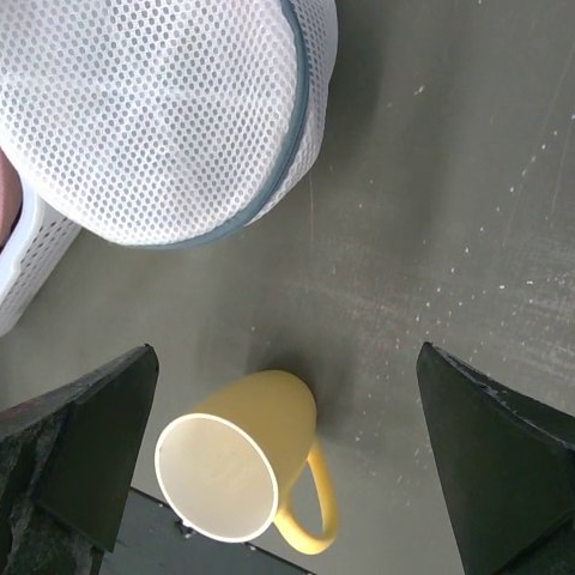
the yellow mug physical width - 108 millimeters
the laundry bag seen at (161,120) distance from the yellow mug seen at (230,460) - 209 millimeters
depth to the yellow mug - 303 millimeters
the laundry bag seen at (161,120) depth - 222 millimeters
